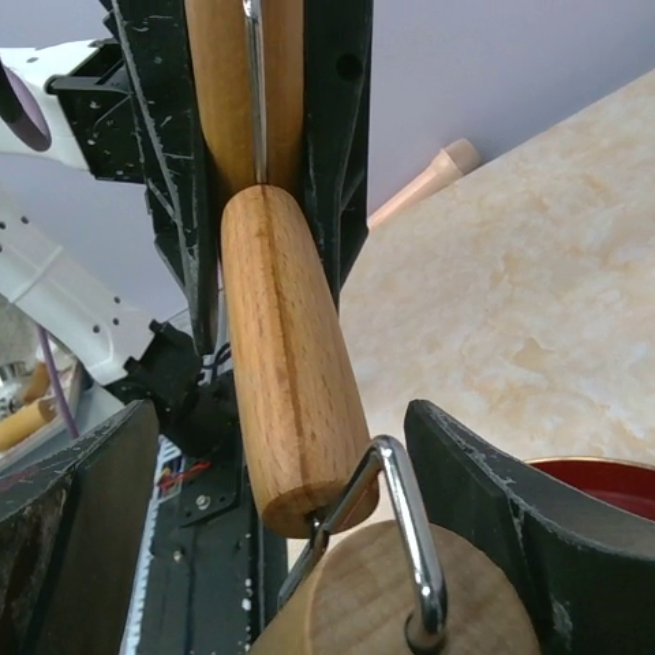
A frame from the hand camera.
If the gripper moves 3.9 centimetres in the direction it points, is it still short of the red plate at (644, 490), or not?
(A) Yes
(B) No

A

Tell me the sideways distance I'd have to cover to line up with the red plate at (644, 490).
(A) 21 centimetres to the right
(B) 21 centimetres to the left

A

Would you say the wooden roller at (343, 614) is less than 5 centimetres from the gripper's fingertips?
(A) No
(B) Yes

A

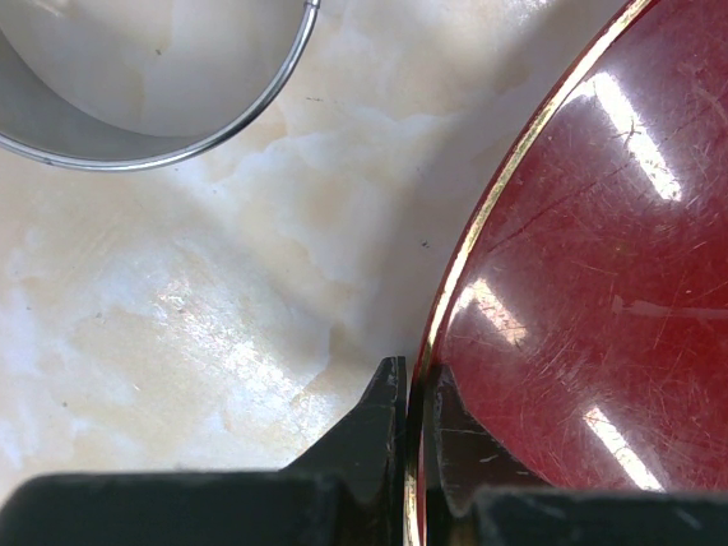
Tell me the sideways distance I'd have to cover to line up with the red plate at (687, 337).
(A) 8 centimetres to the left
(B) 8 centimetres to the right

B

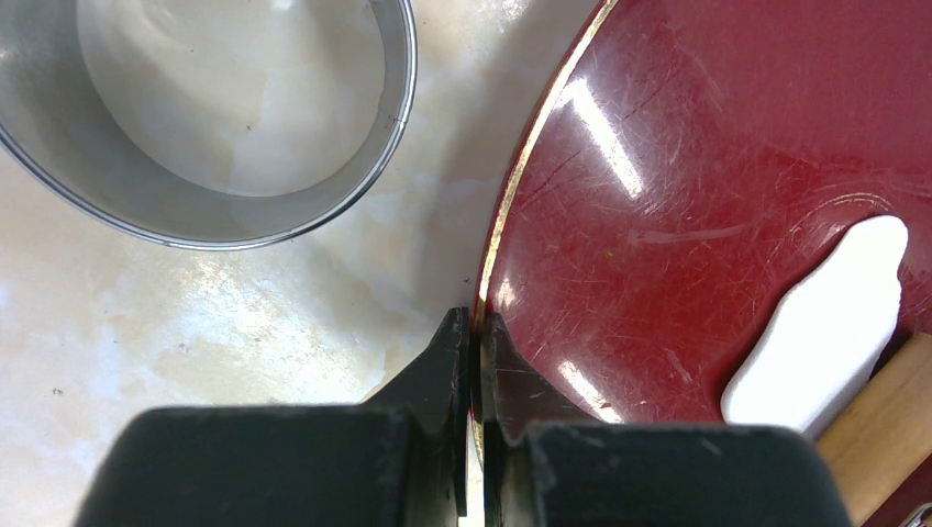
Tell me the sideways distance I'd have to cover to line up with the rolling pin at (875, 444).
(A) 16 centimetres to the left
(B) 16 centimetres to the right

B

